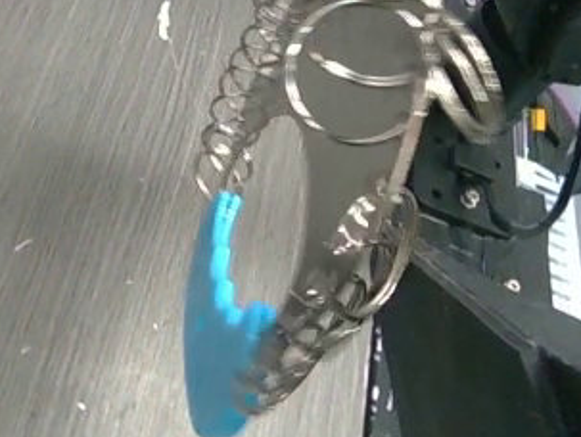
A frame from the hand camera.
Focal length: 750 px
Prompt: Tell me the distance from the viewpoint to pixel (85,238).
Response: Looking through the camera, pixel (85,238) is about 34.7 cm away.

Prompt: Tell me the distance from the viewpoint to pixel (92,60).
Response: Looking through the camera, pixel (92,60) is about 39.7 cm away.

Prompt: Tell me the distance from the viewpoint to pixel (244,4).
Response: Looking through the camera, pixel (244,4) is about 46.8 cm away.

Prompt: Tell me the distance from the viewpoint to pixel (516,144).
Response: Looking through the camera, pixel (516,144) is about 51.3 cm away.

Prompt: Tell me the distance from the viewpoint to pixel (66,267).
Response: Looking through the camera, pixel (66,267) is about 33.6 cm away.

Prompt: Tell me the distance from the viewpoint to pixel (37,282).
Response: Looking through the camera, pixel (37,282) is about 32.7 cm away.

